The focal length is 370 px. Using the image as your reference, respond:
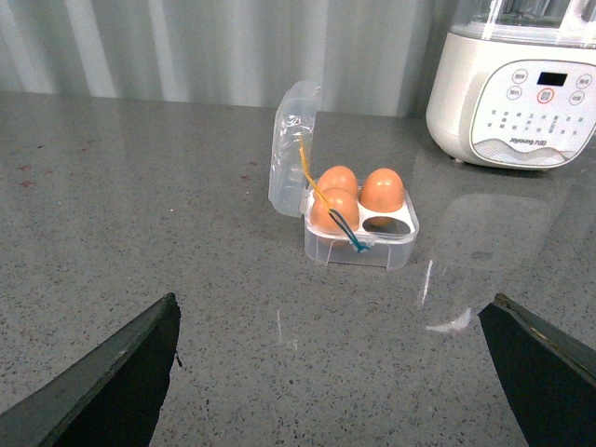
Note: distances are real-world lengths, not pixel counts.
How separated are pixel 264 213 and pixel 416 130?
41.6 centimetres

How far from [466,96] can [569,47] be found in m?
0.116

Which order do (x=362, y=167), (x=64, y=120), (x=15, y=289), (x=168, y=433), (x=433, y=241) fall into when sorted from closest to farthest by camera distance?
(x=168, y=433) → (x=15, y=289) → (x=433, y=241) → (x=362, y=167) → (x=64, y=120)

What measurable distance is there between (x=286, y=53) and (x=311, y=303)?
57.5cm

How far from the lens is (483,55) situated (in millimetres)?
460

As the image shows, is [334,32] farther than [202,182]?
Yes

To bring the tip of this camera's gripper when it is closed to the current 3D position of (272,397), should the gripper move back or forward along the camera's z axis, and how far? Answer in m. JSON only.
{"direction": "forward", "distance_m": 0.123}

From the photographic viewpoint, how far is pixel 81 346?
249mm

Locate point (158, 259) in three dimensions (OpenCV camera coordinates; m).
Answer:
(-0.123, 0.027, 0.330)

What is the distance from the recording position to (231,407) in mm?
218

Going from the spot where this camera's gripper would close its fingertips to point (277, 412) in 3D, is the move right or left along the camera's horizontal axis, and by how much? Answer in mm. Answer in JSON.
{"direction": "left", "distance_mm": 20}

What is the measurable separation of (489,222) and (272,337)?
0.288 meters

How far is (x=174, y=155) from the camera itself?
1.738 feet

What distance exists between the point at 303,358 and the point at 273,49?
2.072 feet

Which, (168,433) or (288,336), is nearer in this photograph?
(168,433)

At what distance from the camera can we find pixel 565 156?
0.485 m

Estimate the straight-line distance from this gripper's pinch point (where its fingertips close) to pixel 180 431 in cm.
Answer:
15.6

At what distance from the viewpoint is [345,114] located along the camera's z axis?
2.494 feet

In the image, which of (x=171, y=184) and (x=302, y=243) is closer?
(x=302, y=243)

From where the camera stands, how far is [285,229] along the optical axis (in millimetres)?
378

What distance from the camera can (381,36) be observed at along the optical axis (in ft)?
2.241

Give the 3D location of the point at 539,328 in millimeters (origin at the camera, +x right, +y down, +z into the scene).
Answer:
(55, 22, 83)

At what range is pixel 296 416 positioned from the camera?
215 millimetres

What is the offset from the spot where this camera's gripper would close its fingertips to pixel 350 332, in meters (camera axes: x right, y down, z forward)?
(0.030, 0.054, 0.167)

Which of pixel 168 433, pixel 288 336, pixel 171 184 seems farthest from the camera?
pixel 171 184

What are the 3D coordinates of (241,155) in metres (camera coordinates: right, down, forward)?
(-0.081, -0.108, 0.541)

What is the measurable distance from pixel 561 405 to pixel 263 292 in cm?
23.9
